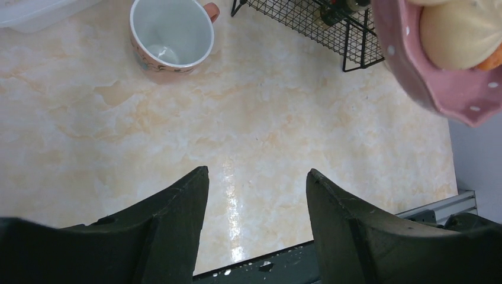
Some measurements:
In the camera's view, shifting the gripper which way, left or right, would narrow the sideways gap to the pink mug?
Left
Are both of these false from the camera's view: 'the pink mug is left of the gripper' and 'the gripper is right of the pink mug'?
No
